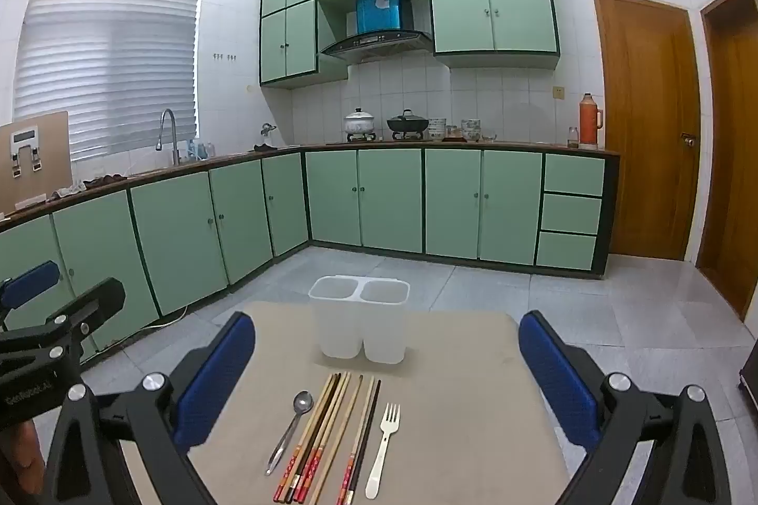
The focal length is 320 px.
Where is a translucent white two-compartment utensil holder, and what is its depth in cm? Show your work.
Pixel: (358, 312)
Edges: (314, 315), (404, 322)
Size in the image = √((404 − 314)² + (322 − 315)²) = 90 px
True size ≈ 13.9 cm
Depth = focal length × true size / size in the image = 320 × 13.9 / 90 = 49.4 cm
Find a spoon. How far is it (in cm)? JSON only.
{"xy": [303, 401], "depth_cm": 39.7}
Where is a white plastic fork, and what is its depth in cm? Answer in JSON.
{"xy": [390, 422], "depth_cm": 36.6}
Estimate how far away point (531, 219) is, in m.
1.754
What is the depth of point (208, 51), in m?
1.876
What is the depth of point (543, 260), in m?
1.784
